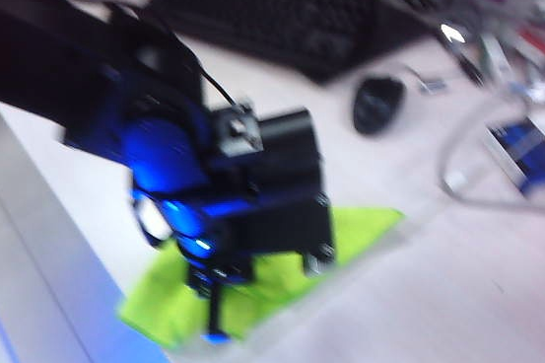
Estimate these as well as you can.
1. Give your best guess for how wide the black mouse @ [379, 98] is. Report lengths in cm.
5.4
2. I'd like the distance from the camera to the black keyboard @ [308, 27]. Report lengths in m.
0.640
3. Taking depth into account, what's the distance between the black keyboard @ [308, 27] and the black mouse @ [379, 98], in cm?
16.3
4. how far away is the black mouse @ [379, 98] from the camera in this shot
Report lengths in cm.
56.0
